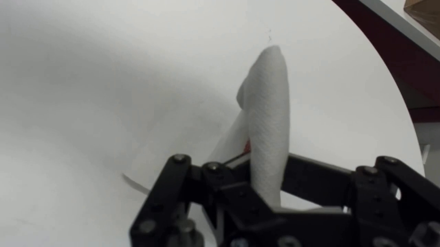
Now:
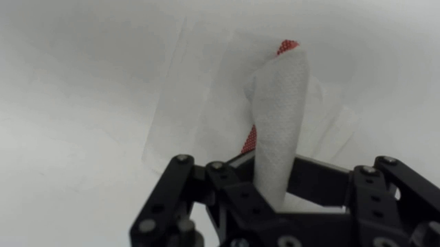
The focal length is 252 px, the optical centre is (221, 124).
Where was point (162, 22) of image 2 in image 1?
[129, 77]
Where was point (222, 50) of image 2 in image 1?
[174, 100]
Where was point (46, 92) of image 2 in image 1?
[7, 127]
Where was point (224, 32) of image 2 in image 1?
[176, 88]
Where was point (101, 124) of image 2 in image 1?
[64, 155]
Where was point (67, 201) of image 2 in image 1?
[12, 235]
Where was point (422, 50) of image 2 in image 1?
[293, 108]
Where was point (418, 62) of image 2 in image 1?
[292, 115]
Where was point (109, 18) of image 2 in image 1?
[83, 70]
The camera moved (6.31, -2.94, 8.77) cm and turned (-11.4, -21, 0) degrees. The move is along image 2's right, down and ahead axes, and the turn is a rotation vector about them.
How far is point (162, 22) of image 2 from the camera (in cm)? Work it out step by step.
Same point in image 1: (129, 77)
Lens distortion: small
Corrected for the turn = (129, 77) rotated by (11.4, 21, 0) degrees = (223, 27)
Shift in x = 223 - 162 = 61 px
Pixels from centre = 223 - 221 = 2 px
Depth = (focal length · move right - pixels from centre · move ahead) / shift = (252 · 6.31 - 2 · 8.77) / 61 = (1590.12 - 17.54) / 61 = 1572.58 / 61 = 25.8 cm
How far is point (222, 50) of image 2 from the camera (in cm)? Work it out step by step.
Same point in image 1: (174, 100)
Lens distortion: small
Corrected for the turn = (174, 100) rotated by (11.4, 21, 0) degrees = (268, 47)
Shift in x = 268 - 222 = 46 px
Pixels from centre = 268 - 221 = 47 px
Depth = (focal length · move right - pixels from centre · move ahead) / shift = (252 · 6.31 - 47 · 8.77) / 46 = (1590.12 - 412.19) / 46 = 1177.93 / 46 = 25.6 cm
